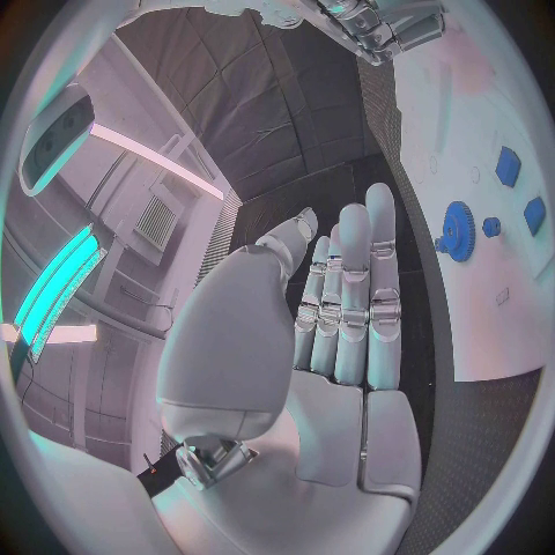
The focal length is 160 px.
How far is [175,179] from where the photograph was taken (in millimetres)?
1667

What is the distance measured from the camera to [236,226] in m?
1.222

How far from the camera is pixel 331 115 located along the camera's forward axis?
0.724 m

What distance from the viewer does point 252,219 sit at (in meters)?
1.160

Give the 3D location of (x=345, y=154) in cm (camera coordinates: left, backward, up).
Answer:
(-44.1, -88.6, 67.6)

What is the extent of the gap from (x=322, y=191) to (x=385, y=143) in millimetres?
622

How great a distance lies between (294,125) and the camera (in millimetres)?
817

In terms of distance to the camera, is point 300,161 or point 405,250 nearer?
point 405,250

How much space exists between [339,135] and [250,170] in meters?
0.682

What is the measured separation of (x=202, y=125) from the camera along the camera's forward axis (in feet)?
2.817

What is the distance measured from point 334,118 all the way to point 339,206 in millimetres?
457

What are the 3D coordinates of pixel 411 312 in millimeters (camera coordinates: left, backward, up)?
(-621, -586, -129)

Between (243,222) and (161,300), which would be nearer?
(243,222)

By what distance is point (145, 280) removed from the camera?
1550 millimetres

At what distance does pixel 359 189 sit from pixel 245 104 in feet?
2.723

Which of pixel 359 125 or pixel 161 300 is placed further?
pixel 161 300

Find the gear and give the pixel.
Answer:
(457, 230)

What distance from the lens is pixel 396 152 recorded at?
280 millimetres
